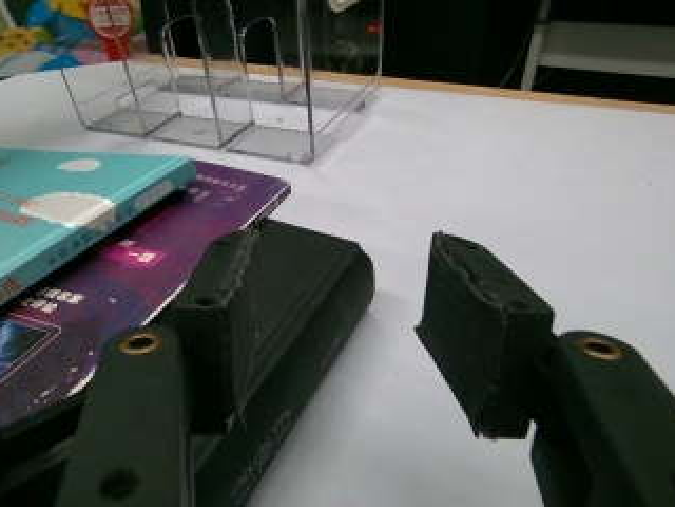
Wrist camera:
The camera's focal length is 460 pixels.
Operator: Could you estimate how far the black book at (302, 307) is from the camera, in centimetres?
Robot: The camera is 17.3 centimetres from the black book at (302, 307).
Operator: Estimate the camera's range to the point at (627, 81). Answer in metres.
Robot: It's 1.720 metres away.
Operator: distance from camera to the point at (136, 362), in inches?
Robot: Maybe 2.6 inches.
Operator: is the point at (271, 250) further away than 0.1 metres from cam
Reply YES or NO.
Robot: YES
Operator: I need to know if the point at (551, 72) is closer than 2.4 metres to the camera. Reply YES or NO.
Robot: YES
